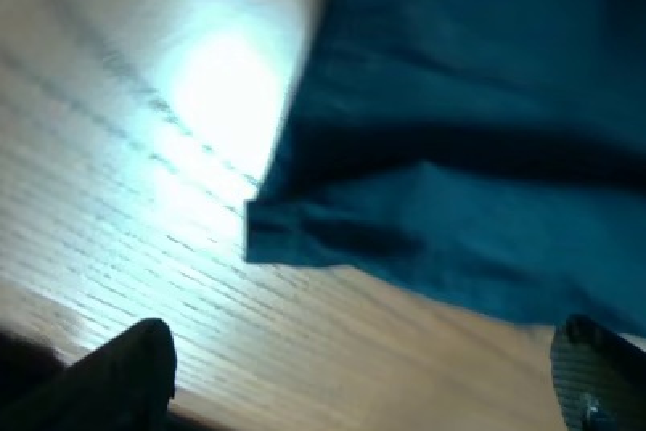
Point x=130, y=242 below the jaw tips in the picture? no
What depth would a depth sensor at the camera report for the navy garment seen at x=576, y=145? 6.0 inches
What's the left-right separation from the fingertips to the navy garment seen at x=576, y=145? right 2.5 inches
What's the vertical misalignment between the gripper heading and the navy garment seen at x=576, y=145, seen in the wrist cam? up 0.3 inches
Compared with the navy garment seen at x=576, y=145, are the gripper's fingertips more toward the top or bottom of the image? bottom
